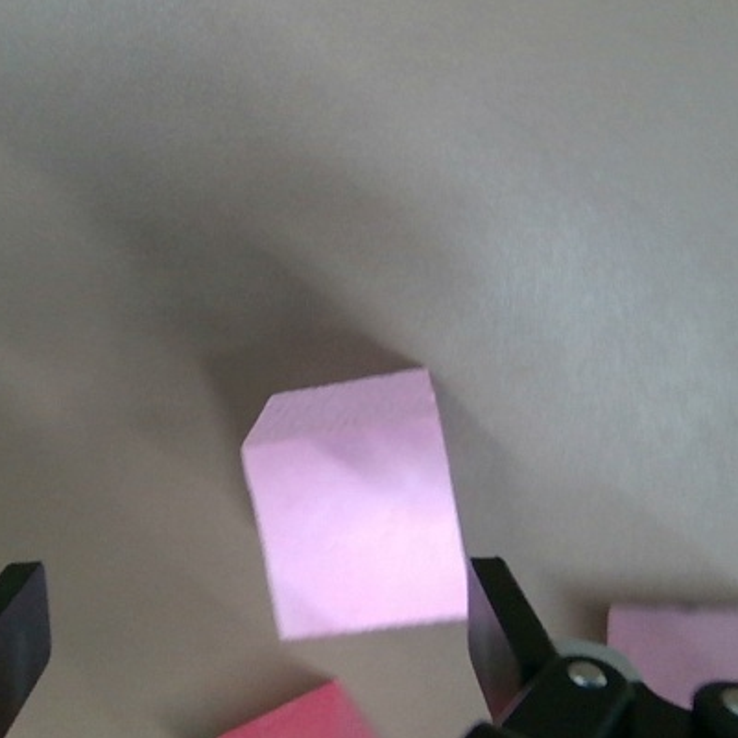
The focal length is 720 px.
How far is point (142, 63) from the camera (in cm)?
26.1
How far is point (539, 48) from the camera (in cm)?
24.4
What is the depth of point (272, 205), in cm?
26.2
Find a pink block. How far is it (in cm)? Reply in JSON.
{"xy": [349, 500], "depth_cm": 21.1}
